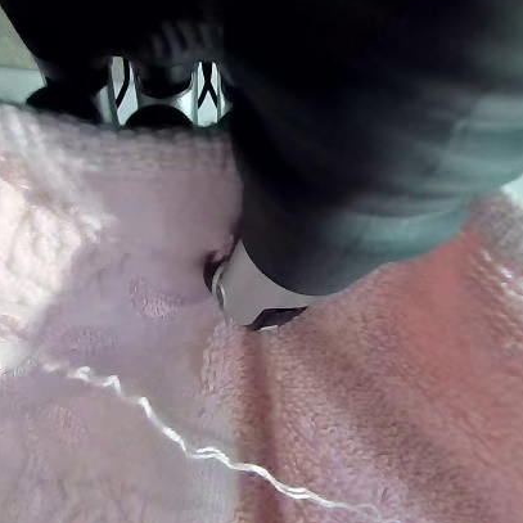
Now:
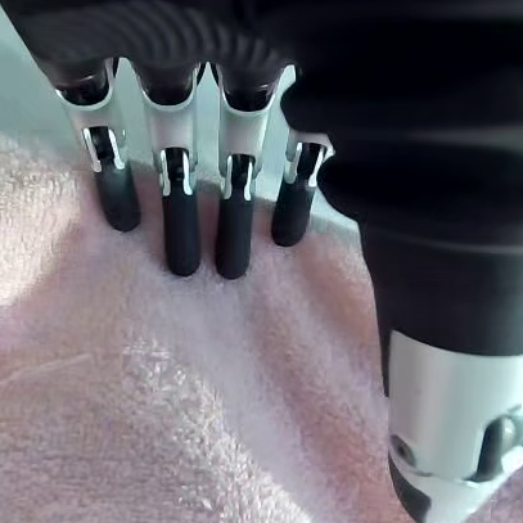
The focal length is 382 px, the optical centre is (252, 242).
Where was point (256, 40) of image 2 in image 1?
on the gripper
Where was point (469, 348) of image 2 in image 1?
on the gripper
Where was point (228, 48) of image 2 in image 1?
on the gripper
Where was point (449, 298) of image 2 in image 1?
on the gripper
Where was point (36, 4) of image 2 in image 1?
on the gripper
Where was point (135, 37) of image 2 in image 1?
on the gripper
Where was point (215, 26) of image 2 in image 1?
on the gripper
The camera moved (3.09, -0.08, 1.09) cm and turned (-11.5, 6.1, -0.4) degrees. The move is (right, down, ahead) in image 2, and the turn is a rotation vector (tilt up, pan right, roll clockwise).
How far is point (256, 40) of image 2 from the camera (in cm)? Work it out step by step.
Match in image 1: it moves with the camera, so can't triangulate
Depth by eye ≈ 6.9 cm
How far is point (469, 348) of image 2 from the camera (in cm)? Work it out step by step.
Match in image 1: it moves with the camera, so can't triangulate
Depth by eye ≈ 6.5 cm
